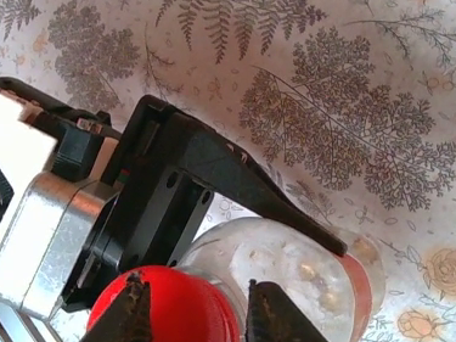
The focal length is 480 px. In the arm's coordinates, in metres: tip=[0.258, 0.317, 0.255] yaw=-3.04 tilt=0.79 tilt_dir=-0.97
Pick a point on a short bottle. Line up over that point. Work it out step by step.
Short bottle: pixel (321, 278)
Where the gripper would land: (213, 303)
Gap right in the image ≈ 0.006 m
Gap up in the image ≈ 0.000 m
Image right, in the arm's axes = (cos(yaw), sin(yaw)) = (cos(-3.04), sin(-3.04)) = (-0.995, -0.101)
Image up, in the arm's axes = (-sin(yaw), cos(yaw)) = (0.101, -0.995)
Move = gap right × image right + gap up × image up = 0.006 × (-0.995, -0.101) + 0.000 × (0.101, -0.995) = (-0.006, -0.001) m
New position = tip + move = (0.258, 0.317) + (-0.006, -0.001) = (0.252, 0.316) m
Length of the move = √((-0.006)² + (-0.001)²) = 0.006 m
Lined up to begin with (within 0.02 m)? 0.006 < 0.02, so yes
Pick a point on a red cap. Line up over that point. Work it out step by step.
Red cap: pixel (183, 337)
Where the gripper would land: (213, 303)
Gap right in the image ≈ -0.006 m
Gap up in the image ≈ -0.006 m
Image right, in the arm's axes = (cos(yaw), sin(yaw)) = (cos(-3.04), sin(-3.04)) = (-0.995, -0.101)
Image up, in the arm's axes = (-sin(yaw), cos(yaw)) = (0.101, -0.995)
Move = gap right × image right + gap up × image up = -0.006 × (-0.995, -0.101) + (-0.006) × (0.101, -0.995) = (0.005, 0.007) m
New position = tip + move = (0.258, 0.317) + (0.005, 0.007) = (0.263, 0.324) m
Length of the move = √(0.005² + 0.007²) = 0.009 m
Lined up to begin with (within 0.02 m)? 0.009 < 0.02, so yes
